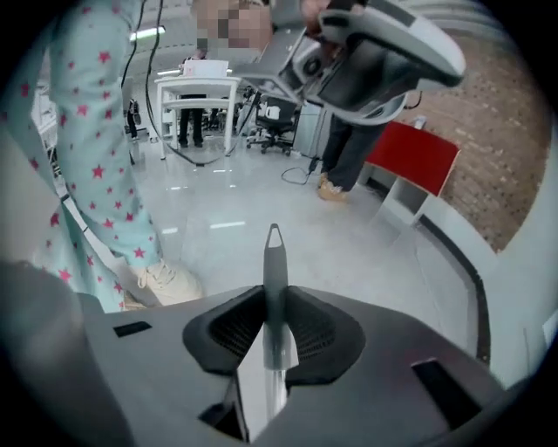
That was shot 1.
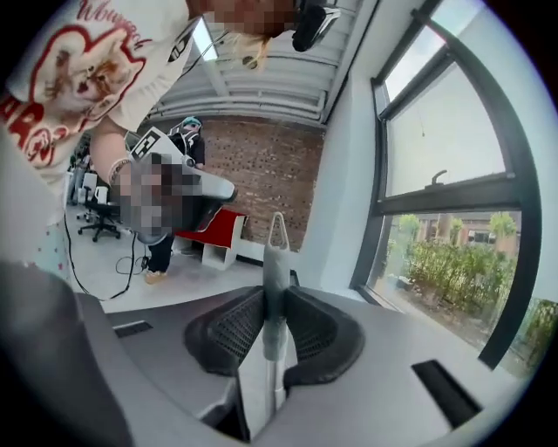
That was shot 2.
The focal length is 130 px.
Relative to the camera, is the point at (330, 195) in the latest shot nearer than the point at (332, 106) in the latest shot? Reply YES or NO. YES
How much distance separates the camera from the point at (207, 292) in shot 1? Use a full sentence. In camera coordinates, the point at (207, 292) in shot 1 has a depth of 30.4 cm.
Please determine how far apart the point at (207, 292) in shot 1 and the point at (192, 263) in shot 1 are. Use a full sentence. The actual distance between the point at (207, 292) in shot 1 and the point at (192, 263) in shot 1 is close to 11.3 cm.
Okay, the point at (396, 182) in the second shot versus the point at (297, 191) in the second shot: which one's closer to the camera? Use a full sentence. Of the point at (396, 182) in the second shot and the point at (297, 191) in the second shot, the lower depth value goes to the point at (396, 182) in the second shot.
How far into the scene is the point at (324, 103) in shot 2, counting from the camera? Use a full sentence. Relative to the camera, the point at (324, 103) in shot 2 sits at a depth of 165.1 cm.
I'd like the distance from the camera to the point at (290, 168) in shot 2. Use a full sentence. The scene depth at the point at (290, 168) in shot 2 is 204.7 cm.
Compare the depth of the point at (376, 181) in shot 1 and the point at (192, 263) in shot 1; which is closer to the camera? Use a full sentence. Comparing the point at (376, 181) in shot 1 and the point at (192, 263) in shot 1, the smaller distance from the camera belongs to the point at (192, 263) in shot 1.
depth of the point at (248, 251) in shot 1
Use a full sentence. The distance from the camera to the point at (248, 251) in shot 1 is 44.4 cm.
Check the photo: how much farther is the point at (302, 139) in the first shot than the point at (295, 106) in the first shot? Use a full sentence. The distance from the camera to the point at (302, 139) in the first shot exceeds that to the point at (295, 106) in the first shot by 42.9 cm.
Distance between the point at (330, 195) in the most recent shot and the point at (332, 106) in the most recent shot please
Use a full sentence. Measured point to point, the point at (330, 195) in the most recent shot and the point at (332, 106) in the most recent shot are 177.9 cm apart.
